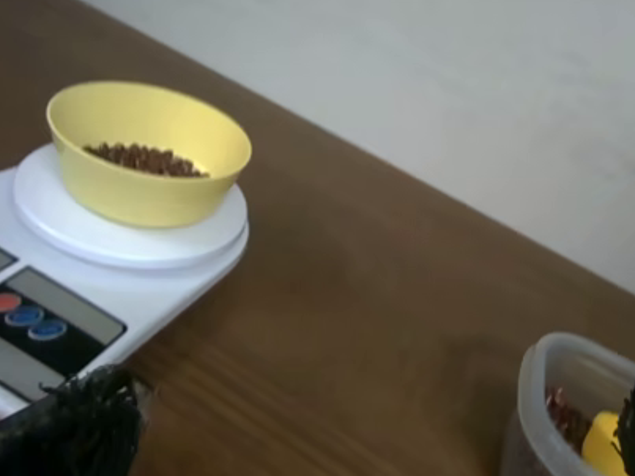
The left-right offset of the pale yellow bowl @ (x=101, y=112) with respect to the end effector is 20 centimetres left.
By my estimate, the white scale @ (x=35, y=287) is 27 centimetres from the camera.
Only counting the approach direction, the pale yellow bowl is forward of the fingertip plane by 27 centimetres.
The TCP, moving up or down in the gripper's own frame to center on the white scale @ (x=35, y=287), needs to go 8 centimetres down.
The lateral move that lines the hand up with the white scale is 19 centimetres left.
